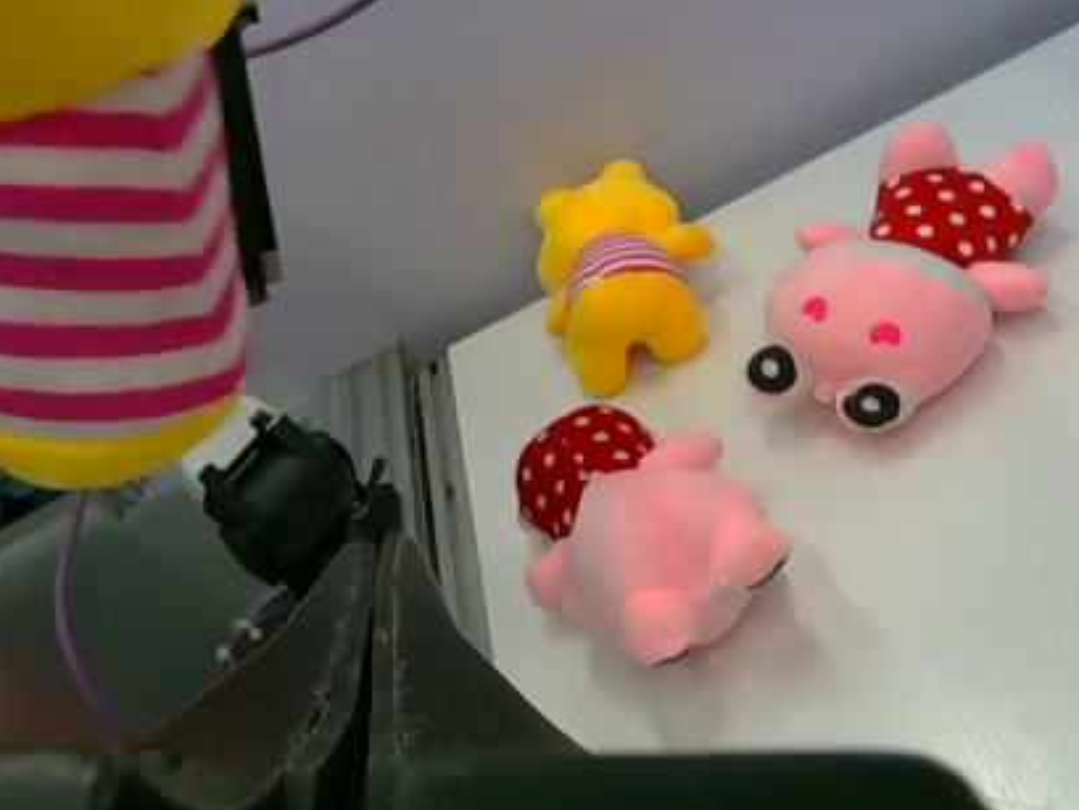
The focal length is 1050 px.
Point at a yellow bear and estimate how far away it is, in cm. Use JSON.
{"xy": [616, 244], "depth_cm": 71.4}
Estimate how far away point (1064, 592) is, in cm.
46.3
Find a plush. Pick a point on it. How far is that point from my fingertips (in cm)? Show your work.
Where the fingertips would meet: pixel (383, 559), depth: about 14.9 cm
Plush: pixel (879, 317), depth: about 54.9 cm
Forward = object depth - fingertip depth = 54.9 - 14.9 = 40.0 cm
Right of the fingertips: about 24.8 cm
Down from the fingertips: about -7.6 cm
Straight-line distance = sqrt(forward^2 + right^2 + down^2) = sqrt(40.0^2 + 24.8^2 + (-7.6)^2) = 47.7 cm
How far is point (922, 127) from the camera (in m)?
0.62
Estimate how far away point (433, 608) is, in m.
0.11
